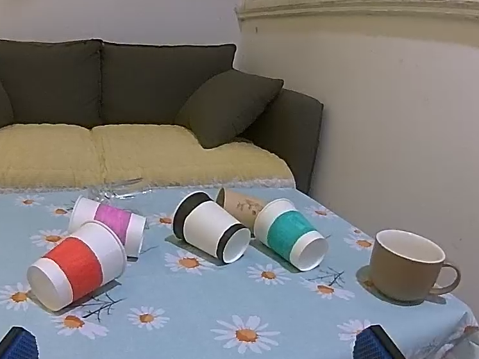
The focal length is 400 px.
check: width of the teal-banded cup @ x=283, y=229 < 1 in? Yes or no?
no
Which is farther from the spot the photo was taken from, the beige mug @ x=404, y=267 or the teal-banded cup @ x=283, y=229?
The teal-banded cup, I'd say.
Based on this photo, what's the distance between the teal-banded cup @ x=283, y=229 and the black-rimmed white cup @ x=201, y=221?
Around 4.4 in, point to point.
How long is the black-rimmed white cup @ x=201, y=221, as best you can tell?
My estimate is 4.3 in.
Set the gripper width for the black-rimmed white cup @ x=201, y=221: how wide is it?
Just about 2.5 in.
